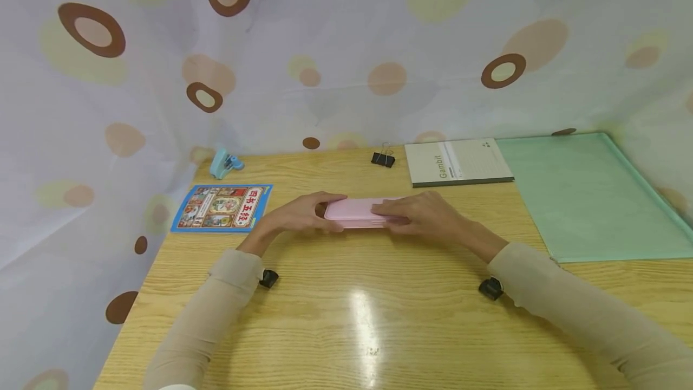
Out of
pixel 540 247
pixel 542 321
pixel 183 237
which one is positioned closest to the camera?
pixel 542 321

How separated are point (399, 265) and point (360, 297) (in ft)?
0.309

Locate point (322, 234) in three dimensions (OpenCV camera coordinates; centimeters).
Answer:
(-3.7, 8.7, 54.6)

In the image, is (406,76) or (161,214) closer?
(406,76)

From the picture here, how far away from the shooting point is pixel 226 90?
0.545 m

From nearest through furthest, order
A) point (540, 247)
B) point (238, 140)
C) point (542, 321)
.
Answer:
1. point (542, 321)
2. point (540, 247)
3. point (238, 140)

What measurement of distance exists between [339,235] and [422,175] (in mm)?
236

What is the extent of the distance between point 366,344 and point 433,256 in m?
0.198

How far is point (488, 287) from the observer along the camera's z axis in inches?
15.54

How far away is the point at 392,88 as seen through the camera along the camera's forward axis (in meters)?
0.536

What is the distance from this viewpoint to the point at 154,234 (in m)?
0.625

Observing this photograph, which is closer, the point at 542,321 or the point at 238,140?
the point at 542,321

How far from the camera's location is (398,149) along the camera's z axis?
0.654 m

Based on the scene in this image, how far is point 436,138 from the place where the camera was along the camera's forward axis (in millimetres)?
643

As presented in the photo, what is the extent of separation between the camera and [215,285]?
38.4 centimetres

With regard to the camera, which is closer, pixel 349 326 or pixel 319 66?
pixel 349 326

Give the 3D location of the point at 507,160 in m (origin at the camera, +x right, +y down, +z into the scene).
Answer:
(0.363, -0.087, 0.583)

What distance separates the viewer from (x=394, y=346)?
1.329 ft

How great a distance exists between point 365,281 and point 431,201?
19.4 centimetres

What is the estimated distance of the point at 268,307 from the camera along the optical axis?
47.0 cm

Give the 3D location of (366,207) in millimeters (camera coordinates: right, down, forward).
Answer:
(51, 24, 516)

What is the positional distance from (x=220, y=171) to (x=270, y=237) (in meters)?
0.321

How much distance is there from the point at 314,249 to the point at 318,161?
0.261 m
